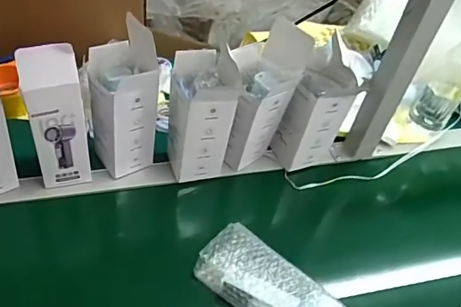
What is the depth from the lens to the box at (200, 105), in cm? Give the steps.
Edges: (207, 49), (201, 179)
True size parallel to the image plane ≈ 19.8 cm
Size in the image = √((207 − 201)² + (179 − 49)²) = 130 px
Focal length ≈ 460 px
Depth = focal length × true size / size in the image = 460 × 19.8 / 130 = 70.1 cm
